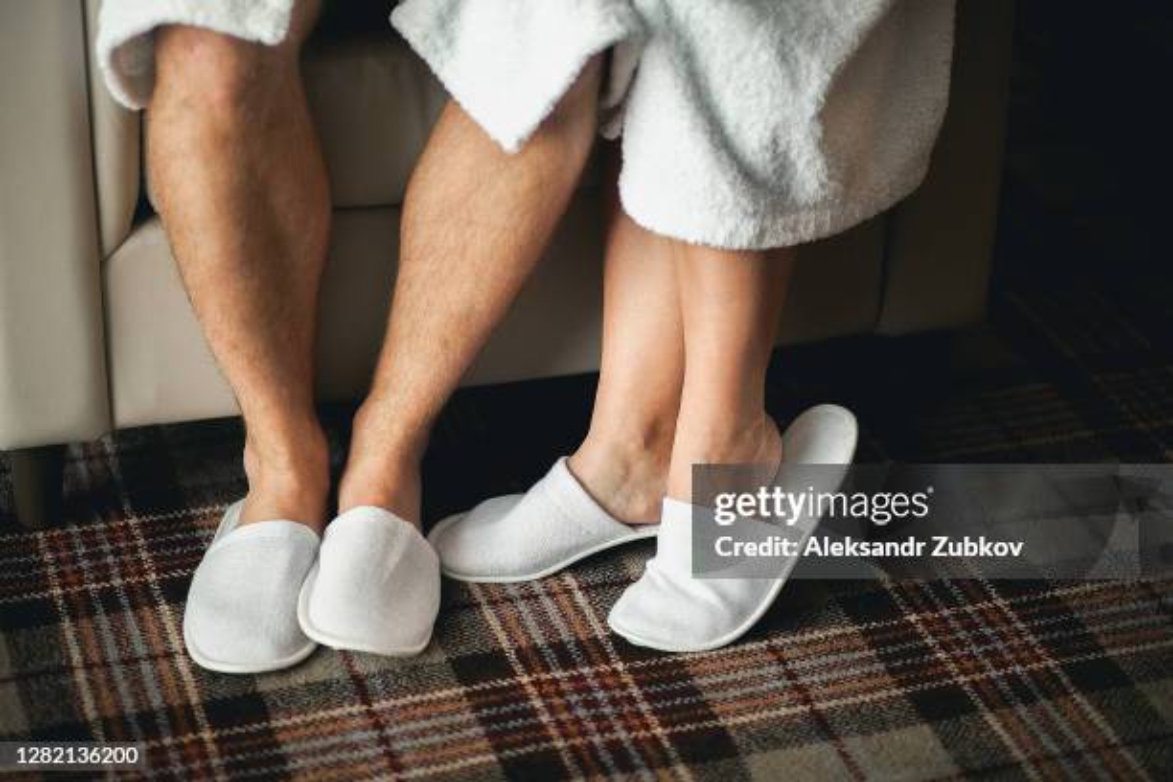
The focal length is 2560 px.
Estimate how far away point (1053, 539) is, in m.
2.28
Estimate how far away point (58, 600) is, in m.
2.17
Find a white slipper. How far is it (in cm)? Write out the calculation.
Pixel: (721, 600)
Edges: (643, 644), (851, 414)
Size in pixels = √((851 - 643)² + (644 - 414)²) = 310 px
Physical size ≈ 26.0 cm
Distance from the camera = focal length × physical size / size in pixels = 2560 × 26.0 / 310 = 214.7 cm
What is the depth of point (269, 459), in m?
2.16
